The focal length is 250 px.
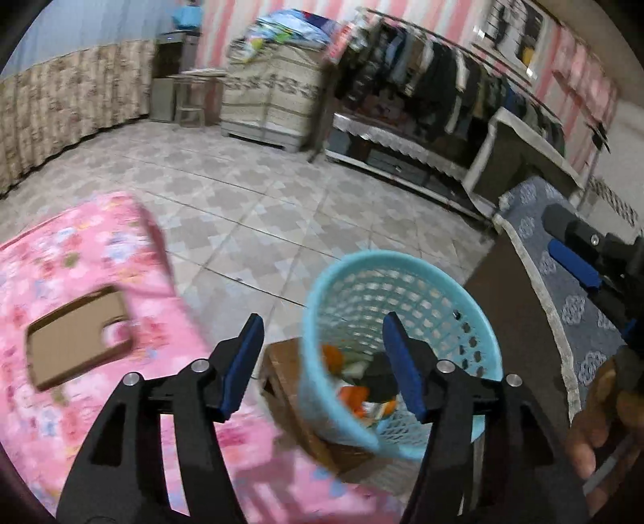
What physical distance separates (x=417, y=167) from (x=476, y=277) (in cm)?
124.3

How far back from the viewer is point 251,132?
1.76 metres

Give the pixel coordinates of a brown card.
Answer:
(76, 334)

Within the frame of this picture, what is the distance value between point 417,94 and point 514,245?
1.23m

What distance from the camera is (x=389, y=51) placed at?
1.18m

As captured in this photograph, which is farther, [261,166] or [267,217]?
[261,166]

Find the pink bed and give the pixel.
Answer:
(81, 258)

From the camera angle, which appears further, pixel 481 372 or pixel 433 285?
pixel 433 285

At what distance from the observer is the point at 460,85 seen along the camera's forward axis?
3.818 ft

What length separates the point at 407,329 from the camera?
361mm

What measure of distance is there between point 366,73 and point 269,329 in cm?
158.6

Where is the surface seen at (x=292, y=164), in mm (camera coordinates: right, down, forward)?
(-206, -651, 1669)

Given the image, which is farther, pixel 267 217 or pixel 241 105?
pixel 241 105

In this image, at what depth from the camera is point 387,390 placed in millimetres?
355

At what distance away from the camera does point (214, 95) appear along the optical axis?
184.2 centimetres

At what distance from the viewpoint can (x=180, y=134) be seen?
1689 millimetres

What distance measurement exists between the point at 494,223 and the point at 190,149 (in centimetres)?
186.7

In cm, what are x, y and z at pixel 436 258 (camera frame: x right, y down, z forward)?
(63.3, 1.3, 127.5)

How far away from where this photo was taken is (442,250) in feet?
4.48
